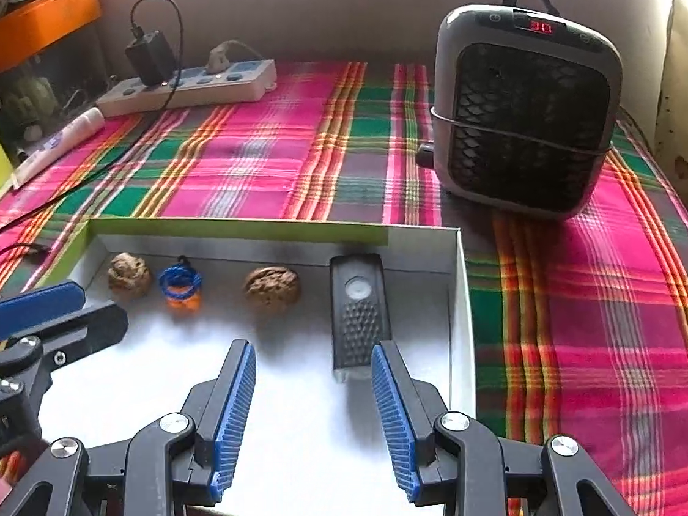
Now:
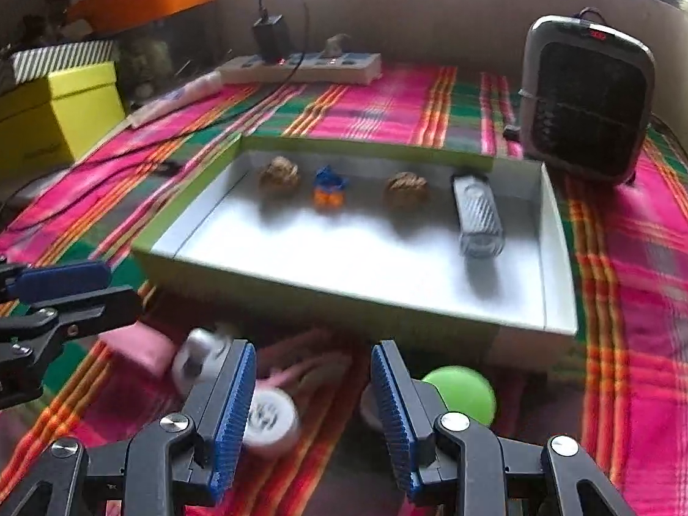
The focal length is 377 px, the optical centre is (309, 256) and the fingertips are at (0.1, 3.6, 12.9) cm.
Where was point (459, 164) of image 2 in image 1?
[343, 238]
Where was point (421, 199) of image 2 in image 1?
[288, 300]
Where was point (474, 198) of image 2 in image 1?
[357, 299]
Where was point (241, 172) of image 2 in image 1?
[97, 262]
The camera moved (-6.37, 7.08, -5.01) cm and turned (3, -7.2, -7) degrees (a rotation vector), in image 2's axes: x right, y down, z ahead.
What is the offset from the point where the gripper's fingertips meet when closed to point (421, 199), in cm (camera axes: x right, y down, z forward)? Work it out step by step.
In image 1: (288, 300)
Lens distortion: small
Without the rotation = (288, 300) rotated by (-3, 7.2, 7) degrees = (329, 320)
Disparity in y = 320 - 199 = 121 px
Pixels from centre = 320 - 256 = 64 px
Depth = (focal length * move down - pixels from centre * move ahead) / disparity = (377 * 7.08 - 64 * (-5.01)) / 121 = (2669.16 - (-320.64)) / 121 = 2989.8 / 121 = 24.7 cm
Right of the camera: about 7.6 cm
Down from the camera: about -3.9 cm
Offset = (right, down, depth) - fingertips = (7.6, -3.9, 24.7) - (0.1, 3.6, 12.9) = (7.5, -7.5, 11.8) cm
Between the fingers? no
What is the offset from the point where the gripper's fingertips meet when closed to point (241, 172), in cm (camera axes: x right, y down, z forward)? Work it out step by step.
In image 1: (97, 262)
Lens distortion: too large to triangulate
Depth by eye: about 30.9 cm
Right of the camera: about -5.7 cm
Down from the camera: about -7.1 cm
Offset = (right, down, depth) - fingertips = (-5.7, -7.1, 30.9) - (0.1, 3.6, 12.9) = (-5.8, -10.7, 18.0) cm
Between the fingers? no
